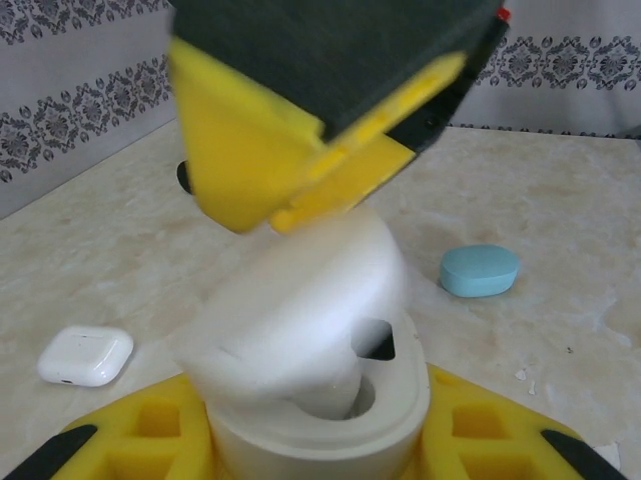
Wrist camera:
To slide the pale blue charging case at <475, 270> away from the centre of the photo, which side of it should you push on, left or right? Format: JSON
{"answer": "left"}
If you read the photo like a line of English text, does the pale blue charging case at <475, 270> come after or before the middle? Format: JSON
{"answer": "after"}
